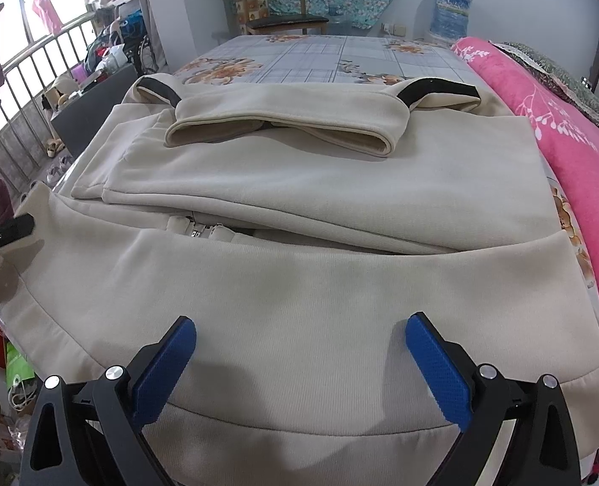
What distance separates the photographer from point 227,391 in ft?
0.313

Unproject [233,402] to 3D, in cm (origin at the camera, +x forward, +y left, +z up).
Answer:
(9.2, 2.8, -6.7)

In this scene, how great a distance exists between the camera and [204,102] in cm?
19.7

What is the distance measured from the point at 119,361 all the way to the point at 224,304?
0.066 metres

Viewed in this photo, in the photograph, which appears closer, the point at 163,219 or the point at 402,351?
the point at 402,351

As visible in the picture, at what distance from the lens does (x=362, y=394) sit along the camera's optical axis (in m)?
0.093

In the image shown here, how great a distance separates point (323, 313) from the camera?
11.4 centimetres

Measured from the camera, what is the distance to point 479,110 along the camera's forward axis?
0.196 metres

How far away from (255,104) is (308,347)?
169 mm

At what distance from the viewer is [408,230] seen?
124 millimetres

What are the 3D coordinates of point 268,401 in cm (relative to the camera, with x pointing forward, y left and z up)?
(9.3, 1.3, -6.6)

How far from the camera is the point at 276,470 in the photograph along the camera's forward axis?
74 mm

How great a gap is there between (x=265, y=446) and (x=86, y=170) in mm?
273

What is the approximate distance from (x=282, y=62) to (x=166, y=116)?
9.10 inches

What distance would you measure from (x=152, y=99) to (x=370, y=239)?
0.980ft

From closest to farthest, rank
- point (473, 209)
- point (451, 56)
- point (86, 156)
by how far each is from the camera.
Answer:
point (473, 209) → point (86, 156) → point (451, 56)

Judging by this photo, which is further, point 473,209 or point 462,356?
point 473,209

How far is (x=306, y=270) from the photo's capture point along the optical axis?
125 mm

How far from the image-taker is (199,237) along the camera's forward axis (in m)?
0.134

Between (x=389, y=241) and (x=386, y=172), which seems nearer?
(x=389, y=241)

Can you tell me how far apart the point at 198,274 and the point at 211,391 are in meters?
0.058

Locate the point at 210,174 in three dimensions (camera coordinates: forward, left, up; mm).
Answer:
(161, 59, 45)

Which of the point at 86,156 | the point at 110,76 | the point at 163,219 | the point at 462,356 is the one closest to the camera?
the point at 462,356
